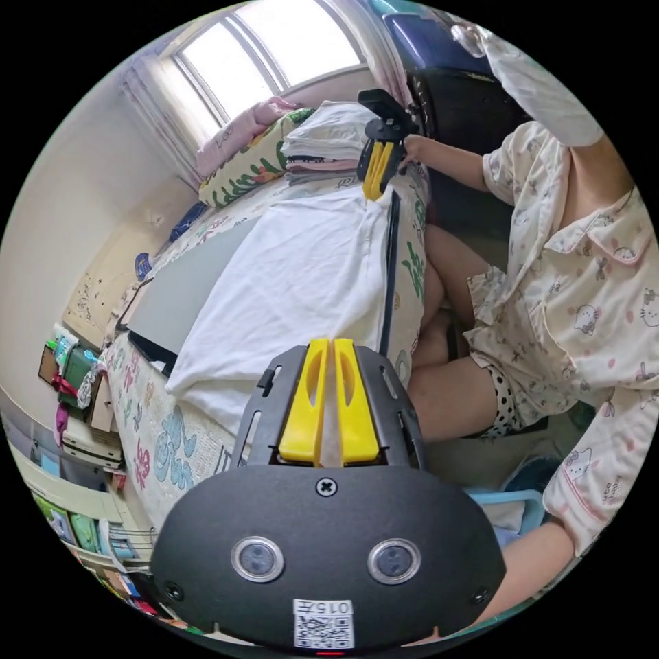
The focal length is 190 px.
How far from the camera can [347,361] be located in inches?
4.12

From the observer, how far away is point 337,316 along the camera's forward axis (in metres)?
0.208

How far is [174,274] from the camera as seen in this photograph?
61.6 centimetres

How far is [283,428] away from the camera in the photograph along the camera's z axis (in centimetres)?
6.9

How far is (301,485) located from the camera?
4.5 cm

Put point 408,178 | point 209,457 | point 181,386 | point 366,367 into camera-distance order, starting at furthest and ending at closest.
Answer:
point 408,178, point 181,386, point 209,457, point 366,367

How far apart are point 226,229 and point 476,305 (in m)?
0.864

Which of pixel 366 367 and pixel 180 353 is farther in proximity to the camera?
pixel 180 353

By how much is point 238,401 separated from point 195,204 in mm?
2466

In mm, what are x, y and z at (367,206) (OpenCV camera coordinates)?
(60, -225, 292)

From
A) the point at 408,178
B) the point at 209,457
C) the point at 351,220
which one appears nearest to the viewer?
the point at 209,457

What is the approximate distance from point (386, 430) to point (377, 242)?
0.240m

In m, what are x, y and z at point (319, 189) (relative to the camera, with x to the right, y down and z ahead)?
(-0.042, -0.439, 0.481)

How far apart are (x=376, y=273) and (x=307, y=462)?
0.645 feet

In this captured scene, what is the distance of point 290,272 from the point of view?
27.7 cm

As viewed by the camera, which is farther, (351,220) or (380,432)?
(351,220)

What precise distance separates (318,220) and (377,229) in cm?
13.4

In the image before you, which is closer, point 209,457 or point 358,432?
point 358,432

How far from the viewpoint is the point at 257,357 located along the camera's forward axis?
8.62 inches

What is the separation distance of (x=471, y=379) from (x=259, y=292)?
0.438 meters

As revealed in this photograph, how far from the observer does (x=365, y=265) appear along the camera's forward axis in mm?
230

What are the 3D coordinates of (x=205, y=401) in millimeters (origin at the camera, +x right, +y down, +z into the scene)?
(-183, 94, 230)

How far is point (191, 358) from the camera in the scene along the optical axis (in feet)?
0.856
